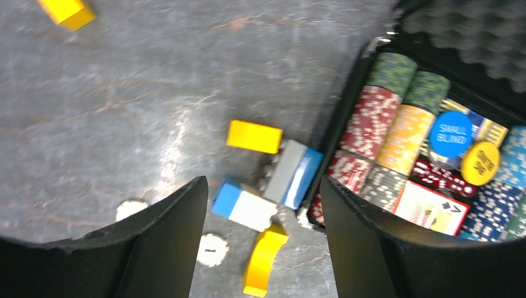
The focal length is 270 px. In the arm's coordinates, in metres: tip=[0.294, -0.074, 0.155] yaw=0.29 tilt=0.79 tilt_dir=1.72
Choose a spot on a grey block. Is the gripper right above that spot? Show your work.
Grey block: pixel (293, 152)
Where the gripper would land: (245, 153)
Offset right in the image ~ 0.045 m
Offset up in the image ~ 0.003 m
Image right, in the arm's axes = (cos(yaw), sin(yaw)) = (cos(0.29), sin(0.29)) = (0.958, 0.286)
Image up, in the arm's axes = (-sin(yaw), cos(yaw)) = (-0.286, 0.958)
Move = offset right * image right + offset up * image up = 0.045 * (0.958, 0.286) + 0.003 * (-0.286, 0.958) = (0.042, 0.016) m
Target = tip + move = (0.294, -0.074) + (0.042, 0.016) = (0.336, -0.058) m
Distance to move = sqrt(0.042**2 + 0.016**2) = 0.045 m
Lined up (within 0.02 m)? 0.045 >= 0.02, so no
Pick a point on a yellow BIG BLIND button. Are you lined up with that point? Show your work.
Yellow BIG BLIND button: pixel (481, 161)
Where the gripper would land: (245, 153)
Offset right in the image ~ 0.257 m
Offset up in the image ~ -0.008 m
Image right, in the arm's axes = (cos(yaw), sin(yaw)) = (cos(0.29), sin(0.29)) = (0.958, 0.286)
Image up, in the arm's axes = (-sin(yaw), cos(yaw)) = (-0.286, 0.958)
Move = offset right * image right + offset up * image up = 0.257 * (0.958, 0.286) + (-0.008) * (-0.286, 0.958) = (0.248, 0.066) m
Target = tip + move = (0.294, -0.074) + (0.248, 0.066) = (0.542, -0.008) m
Distance to move = sqrt(0.248**2 + 0.066**2) = 0.257 m
Lined up (within 0.02 m)? 0.257 >= 0.02, so no
